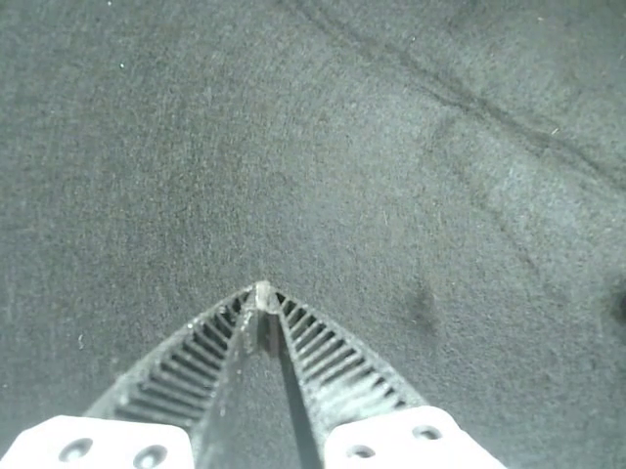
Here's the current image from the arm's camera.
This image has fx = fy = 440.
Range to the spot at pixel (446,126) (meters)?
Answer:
0.183 metres
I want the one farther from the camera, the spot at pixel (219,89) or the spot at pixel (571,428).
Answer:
the spot at pixel (219,89)
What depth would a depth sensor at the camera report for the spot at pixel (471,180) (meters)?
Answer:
0.175 metres
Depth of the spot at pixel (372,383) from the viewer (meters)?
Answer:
0.089 metres
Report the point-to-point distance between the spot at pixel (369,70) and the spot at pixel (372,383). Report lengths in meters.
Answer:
0.146 metres
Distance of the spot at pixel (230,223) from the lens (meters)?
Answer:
0.172 metres
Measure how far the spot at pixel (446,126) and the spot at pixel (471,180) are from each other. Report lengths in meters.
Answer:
0.026 metres
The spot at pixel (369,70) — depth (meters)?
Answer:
0.194 metres
